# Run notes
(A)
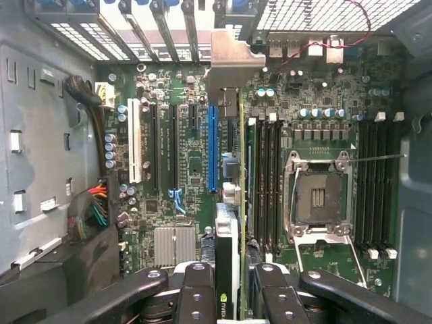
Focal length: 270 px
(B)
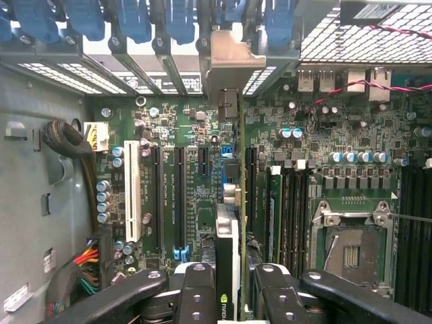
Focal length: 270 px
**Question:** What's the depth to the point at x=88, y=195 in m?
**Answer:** 0.232

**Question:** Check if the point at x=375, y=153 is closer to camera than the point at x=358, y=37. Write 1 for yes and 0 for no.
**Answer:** 0

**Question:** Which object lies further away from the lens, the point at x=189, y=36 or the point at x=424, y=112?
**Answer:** point at x=424, y=112

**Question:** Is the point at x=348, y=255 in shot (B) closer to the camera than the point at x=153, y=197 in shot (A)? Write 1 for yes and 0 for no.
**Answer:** 1

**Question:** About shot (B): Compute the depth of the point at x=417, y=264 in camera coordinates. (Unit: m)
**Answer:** 0.245

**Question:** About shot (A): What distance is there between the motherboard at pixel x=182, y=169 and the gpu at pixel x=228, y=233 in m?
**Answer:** 0.169

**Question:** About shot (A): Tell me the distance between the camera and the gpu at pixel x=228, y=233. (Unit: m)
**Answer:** 0.126

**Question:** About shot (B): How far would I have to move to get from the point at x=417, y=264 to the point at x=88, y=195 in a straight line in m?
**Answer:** 0.307

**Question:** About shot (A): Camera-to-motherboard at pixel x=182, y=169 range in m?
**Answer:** 0.287

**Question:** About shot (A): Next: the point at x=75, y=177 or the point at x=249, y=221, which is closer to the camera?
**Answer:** point at x=75, y=177

